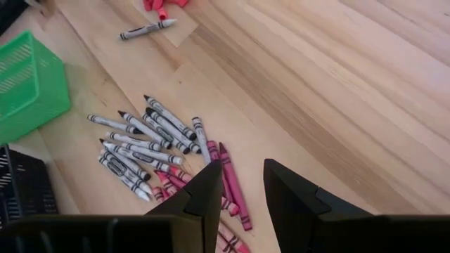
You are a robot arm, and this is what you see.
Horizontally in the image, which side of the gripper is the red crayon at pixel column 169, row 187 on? Left.
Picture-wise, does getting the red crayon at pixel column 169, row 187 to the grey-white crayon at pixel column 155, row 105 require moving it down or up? Up.
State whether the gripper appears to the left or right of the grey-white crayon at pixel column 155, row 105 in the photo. Right.
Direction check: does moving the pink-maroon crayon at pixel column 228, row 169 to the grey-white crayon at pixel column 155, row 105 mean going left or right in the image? Left.
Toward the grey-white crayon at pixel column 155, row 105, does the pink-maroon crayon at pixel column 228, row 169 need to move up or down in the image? Up.
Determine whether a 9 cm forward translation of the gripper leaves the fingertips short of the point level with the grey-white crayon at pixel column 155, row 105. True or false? True.
